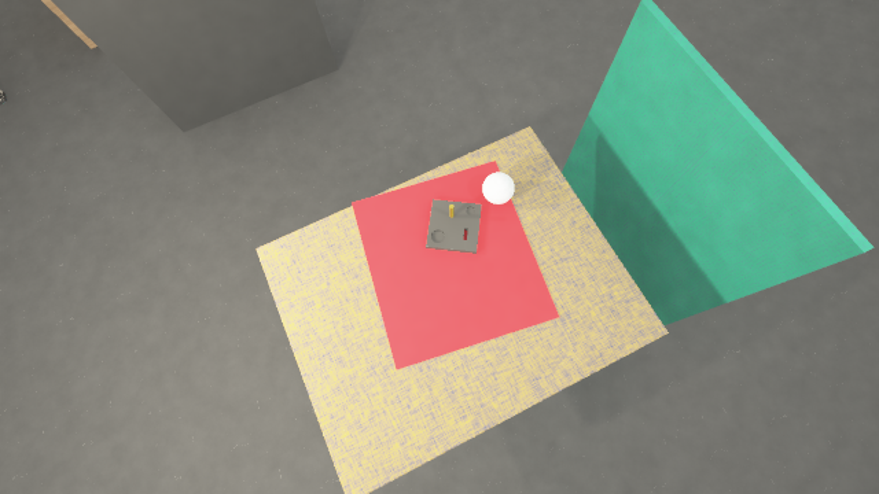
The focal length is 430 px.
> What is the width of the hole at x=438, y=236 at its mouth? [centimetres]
3 centimetres
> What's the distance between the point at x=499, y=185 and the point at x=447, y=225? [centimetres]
15 centimetres
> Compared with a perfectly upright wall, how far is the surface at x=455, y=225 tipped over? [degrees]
90 degrees
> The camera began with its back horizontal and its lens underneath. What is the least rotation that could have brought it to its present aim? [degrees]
20 degrees
